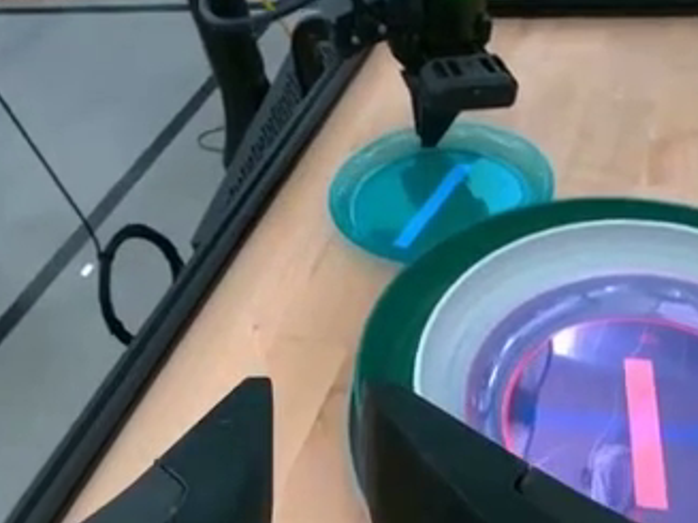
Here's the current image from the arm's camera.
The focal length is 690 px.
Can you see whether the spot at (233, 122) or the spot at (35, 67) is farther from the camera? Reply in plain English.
Of the spot at (233, 122) and the spot at (35, 67), the one sitting further away is the spot at (35, 67).
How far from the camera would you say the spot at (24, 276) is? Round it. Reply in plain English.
Measured from the camera, the spot at (24, 276) is 1.9 m away.
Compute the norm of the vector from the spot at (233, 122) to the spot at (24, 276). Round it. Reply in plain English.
A straight line from the spot at (233, 122) to the spot at (24, 276) would be 0.8 m long.
